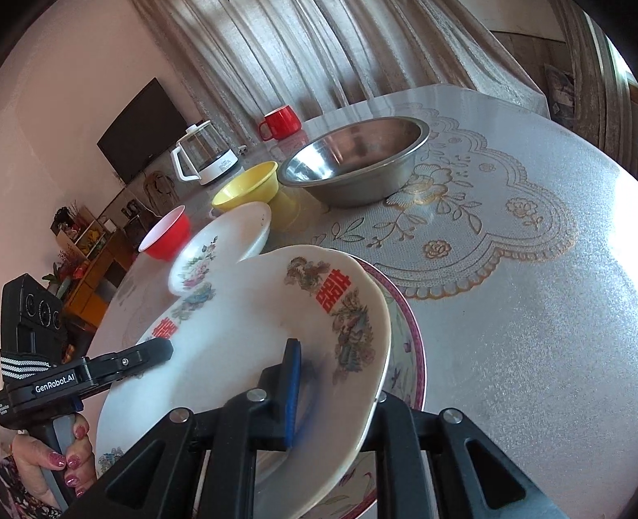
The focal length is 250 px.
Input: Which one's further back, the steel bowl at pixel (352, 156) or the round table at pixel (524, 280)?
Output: steel bowl
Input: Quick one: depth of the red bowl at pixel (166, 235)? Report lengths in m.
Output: 0.344
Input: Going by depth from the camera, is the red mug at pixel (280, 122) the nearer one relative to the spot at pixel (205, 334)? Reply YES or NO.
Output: NO
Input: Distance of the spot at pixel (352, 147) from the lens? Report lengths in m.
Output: 0.298
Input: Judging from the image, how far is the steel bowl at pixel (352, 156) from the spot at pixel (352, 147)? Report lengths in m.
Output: 0.012
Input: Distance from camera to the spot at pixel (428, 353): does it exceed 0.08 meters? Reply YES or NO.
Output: YES
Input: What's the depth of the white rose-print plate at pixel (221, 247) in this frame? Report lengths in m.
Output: 0.310
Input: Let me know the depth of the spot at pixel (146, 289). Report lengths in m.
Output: 0.359
